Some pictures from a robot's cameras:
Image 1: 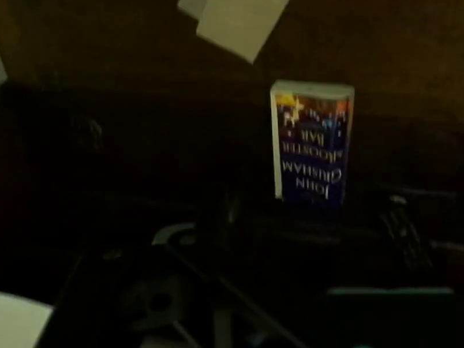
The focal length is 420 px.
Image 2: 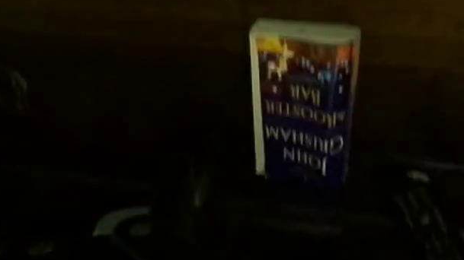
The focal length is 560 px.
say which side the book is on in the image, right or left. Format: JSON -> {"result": "right"}
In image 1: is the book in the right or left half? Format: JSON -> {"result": "right"}
